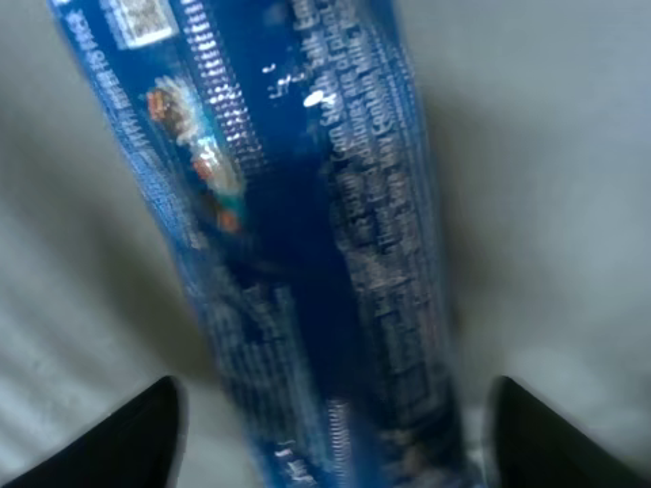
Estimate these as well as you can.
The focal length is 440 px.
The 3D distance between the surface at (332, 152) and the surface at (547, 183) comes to six centimetres.
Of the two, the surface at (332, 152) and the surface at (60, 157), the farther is the surface at (60, 157).
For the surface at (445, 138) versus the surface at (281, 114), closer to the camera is the surface at (281, 114).
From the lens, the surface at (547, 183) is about ten centimetres away.
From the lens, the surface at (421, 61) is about nine centimetres away.
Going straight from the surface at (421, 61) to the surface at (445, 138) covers two centimetres.
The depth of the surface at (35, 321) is twelve centimetres.
